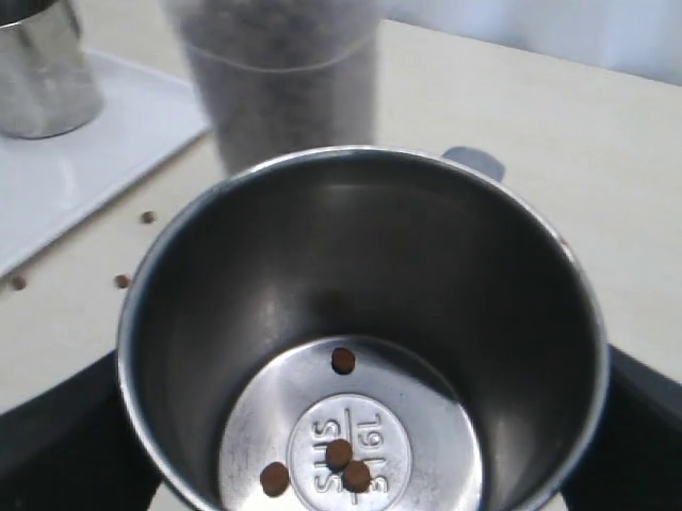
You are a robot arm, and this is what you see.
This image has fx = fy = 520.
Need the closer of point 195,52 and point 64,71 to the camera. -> point 195,52
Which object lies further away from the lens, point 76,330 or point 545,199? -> point 545,199
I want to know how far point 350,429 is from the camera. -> 0.121 meters
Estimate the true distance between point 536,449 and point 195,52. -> 0.163 meters
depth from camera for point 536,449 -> 0.093 meters
